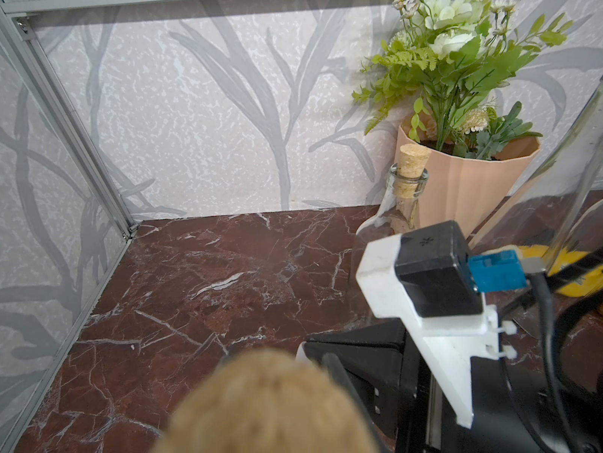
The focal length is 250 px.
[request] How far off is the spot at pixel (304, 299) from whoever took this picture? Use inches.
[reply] 16.8
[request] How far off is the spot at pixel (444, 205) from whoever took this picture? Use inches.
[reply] 17.4
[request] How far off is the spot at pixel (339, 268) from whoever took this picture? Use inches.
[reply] 18.7
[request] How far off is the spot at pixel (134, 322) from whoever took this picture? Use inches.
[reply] 15.5
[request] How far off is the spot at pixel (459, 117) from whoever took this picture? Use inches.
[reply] 16.9
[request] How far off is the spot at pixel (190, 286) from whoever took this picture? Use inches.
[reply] 17.5
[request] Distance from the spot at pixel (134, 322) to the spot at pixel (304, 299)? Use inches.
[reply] 11.1
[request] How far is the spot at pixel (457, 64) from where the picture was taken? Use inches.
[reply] 13.8
